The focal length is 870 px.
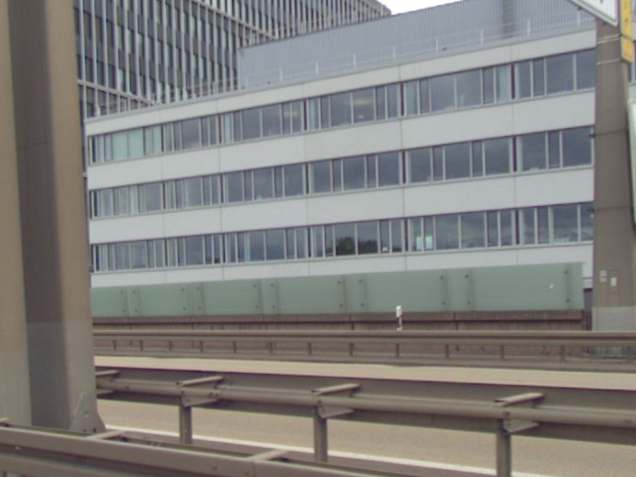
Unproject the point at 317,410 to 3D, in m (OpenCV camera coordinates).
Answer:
(-0.01, 1.13, 5.87)

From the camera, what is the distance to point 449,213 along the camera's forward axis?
48.2 meters

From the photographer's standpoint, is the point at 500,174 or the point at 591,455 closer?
the point at 591,455

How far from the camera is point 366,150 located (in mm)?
50205

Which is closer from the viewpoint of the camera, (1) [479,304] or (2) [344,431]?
(2) [344,431]

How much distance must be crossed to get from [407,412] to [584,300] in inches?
571

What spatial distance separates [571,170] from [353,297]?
83.8 feet

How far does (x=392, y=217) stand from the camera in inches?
1947

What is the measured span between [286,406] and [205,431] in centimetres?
231

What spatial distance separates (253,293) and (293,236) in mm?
27239

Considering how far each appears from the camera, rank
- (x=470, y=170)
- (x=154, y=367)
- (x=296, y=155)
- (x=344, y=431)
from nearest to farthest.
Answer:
(x=154, y=367), (x=344, y=431), (x=296, y=155), (x=470, y=170)

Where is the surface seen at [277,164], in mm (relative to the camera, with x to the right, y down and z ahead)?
(-2509, -4291, 52763)

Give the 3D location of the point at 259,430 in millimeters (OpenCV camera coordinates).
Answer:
(-599, 1907, 8831)

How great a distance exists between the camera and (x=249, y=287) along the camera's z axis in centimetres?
2513

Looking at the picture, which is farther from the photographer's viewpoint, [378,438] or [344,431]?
[344,431]

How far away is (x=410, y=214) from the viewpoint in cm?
4896

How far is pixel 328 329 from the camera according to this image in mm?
23541

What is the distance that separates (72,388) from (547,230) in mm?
41064

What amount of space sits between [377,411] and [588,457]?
2051 millimetres

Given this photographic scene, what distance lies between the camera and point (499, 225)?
47.0 m

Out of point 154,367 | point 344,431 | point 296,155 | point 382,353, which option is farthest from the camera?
point 296,155

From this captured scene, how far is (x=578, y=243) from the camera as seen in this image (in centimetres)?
4500

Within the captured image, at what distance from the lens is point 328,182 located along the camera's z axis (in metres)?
51.2
